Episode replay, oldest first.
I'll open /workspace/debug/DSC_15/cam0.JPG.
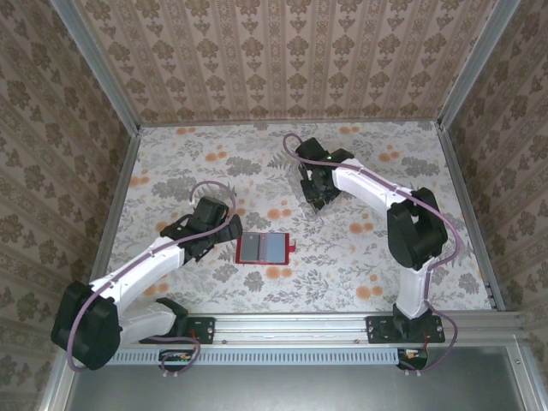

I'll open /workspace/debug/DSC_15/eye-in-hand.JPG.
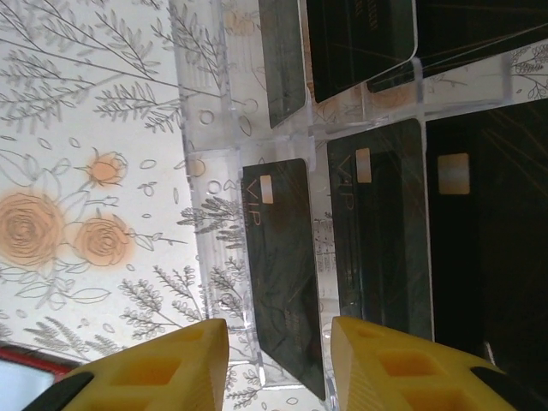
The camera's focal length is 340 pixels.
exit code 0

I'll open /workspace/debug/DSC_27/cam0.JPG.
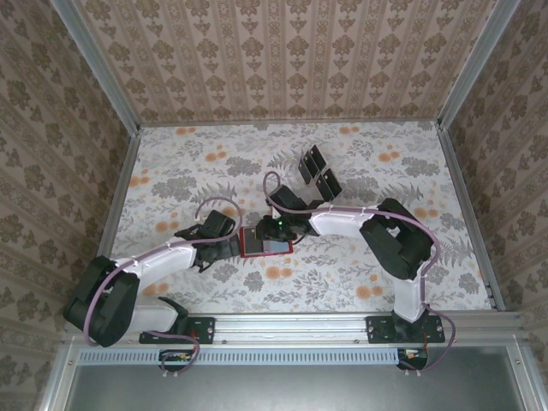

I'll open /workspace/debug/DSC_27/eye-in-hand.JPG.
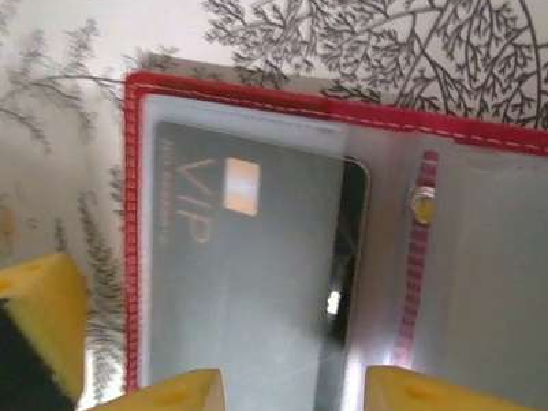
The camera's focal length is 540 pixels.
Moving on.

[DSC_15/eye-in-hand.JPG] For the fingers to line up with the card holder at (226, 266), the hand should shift three centimetres to the left.
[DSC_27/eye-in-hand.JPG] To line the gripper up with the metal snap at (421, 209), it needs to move two centimetres to the right.
